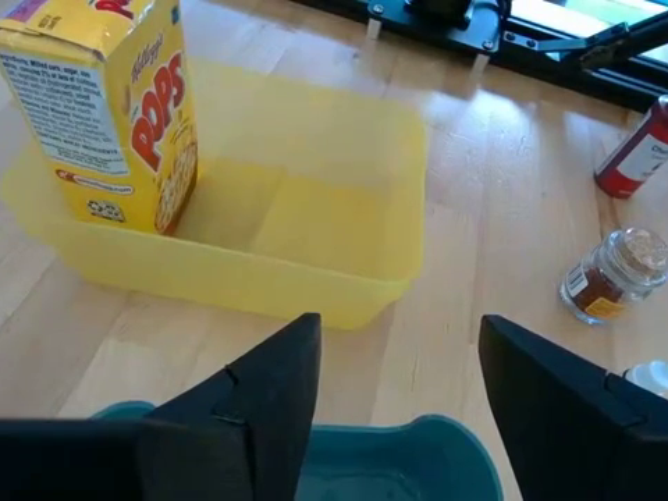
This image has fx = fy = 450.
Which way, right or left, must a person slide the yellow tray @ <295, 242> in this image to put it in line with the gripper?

right

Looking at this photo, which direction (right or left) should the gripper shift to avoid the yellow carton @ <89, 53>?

right

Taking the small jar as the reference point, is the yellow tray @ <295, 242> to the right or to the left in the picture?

left

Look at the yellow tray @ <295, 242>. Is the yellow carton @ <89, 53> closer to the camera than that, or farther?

closer

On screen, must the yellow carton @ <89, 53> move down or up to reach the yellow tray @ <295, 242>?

down

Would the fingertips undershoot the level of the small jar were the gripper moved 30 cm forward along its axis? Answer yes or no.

No

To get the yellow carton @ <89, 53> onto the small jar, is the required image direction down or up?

down

